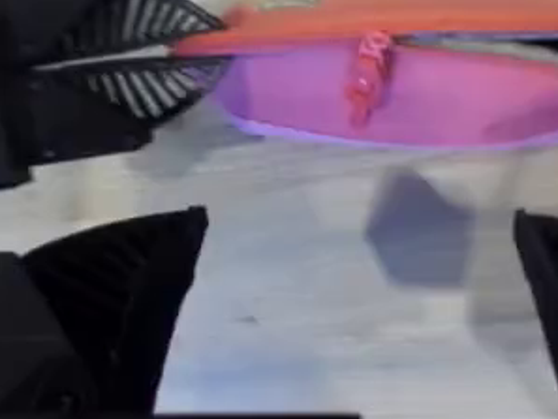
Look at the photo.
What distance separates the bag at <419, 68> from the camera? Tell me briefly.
Estimated at 30.4 cm.
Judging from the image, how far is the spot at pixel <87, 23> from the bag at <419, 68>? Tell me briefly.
Estimated: 14.9 cm.
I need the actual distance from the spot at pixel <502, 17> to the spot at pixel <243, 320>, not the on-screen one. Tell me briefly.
23.8 cm or so.
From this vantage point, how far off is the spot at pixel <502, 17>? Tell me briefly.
27.7 cm, roughly.
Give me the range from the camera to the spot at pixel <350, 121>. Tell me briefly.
Roughly 34.4 cm from the viewpoint.
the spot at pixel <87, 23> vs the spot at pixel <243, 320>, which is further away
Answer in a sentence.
It would be the spot at pixel <243, 320>.
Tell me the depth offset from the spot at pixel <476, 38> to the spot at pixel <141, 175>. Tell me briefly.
15.6 cm farther.
